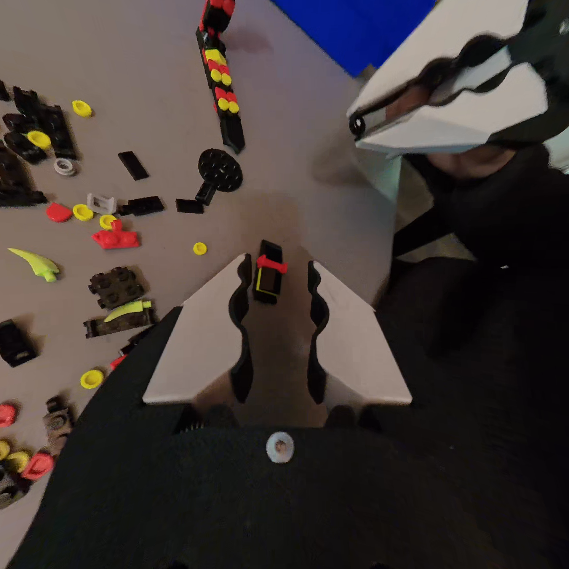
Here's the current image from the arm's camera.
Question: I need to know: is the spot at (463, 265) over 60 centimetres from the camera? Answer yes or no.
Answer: no

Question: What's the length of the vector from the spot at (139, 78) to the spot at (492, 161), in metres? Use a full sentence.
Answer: From the spot at (139, 78) to the spot at (492, 161) it is 0.271 metres.

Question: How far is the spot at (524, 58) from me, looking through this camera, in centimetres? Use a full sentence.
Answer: The camera is separated from the spot at (524, 58) by 12.5 centimetres.

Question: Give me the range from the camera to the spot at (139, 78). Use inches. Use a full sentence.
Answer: Seen from the camera, the spot at (139, 78) lies at a depth of 6.1 inches.

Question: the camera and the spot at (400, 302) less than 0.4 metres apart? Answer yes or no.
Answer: yes

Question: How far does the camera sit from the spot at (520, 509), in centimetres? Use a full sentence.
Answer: The z-distance from the camera to the spot at (520, 509) is 12.3 centimetres.

